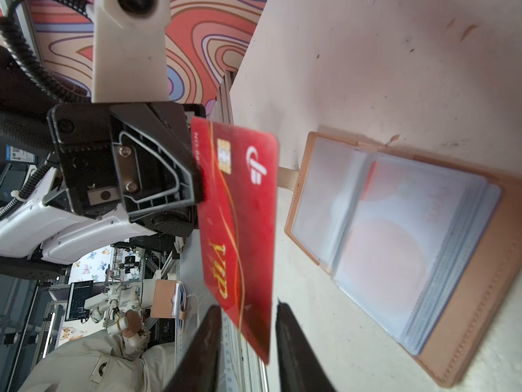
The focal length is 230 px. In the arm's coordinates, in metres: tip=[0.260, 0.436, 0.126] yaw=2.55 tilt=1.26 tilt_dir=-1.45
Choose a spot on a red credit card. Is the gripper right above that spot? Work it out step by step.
Red credit card: at (238, 229)
Spot straight below the gripper: (246, 316)
Offset right in the image ~ 0.016 m (measured in the arm's xy plane; from this camera angle, the point appears left of the landing spot)
Offset up in the image ~ 0.030 m
Image right, in the arm's axes = (cos(yaw), sin(yaw)) = (cos(2.55), sin(2.55)) = (-0.830, 0.558)
Image up, in the arm's axes = (-sin(yaw), cos(yaw)) = (-0.558, -0.830)
Move = offset right * image right + offset up * image up = 0.016 * (-0.830, 0.558) + 0.030 * (-0.558, -0.830) = (-0.030, -0.016) m
Goal = tip + move = (0.260, 0.436) + (-0.030, -0.016) = (0.230, 0.420) m
Length of the move = sqrt((-0.030)**2 + (-0.016)**2) = 0.034 m
Lined up (within 0.02 m)? 0.034 >= 0.02, so no
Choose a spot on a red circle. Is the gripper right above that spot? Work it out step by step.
Red circle: at (385, 250)
Spot straight below the gripper: (246, 316)
Offset right in the image ~ -0.001 m
Offset up in the image ~ 0.026 m
Image right, in the arm's axes = (cos(yaw), sin(yaw)) = (cos(2.55), sin(2.55)) = (-0.830, 0.558)
Image up, in the arm's axes = (-sin(yaw), cos(yaw)) = (-0.558, -0.830)
Move = offset right * image right + offset up * image up = -0.001 * (-0.830, 0.558) + 0.026 * (-0.558, -0.830) = (-0.014, -0.022) m
Goal = tip + move = (0.260, 0.436) + (-0.014, -0.022) = (0.246, 0.414) m
Length of the move = sqrt((-0.014)**2 + (-0.022)**2) = 0.026 m
Lined up (within 0.02 m)? 0.026 >= 0.02, so no
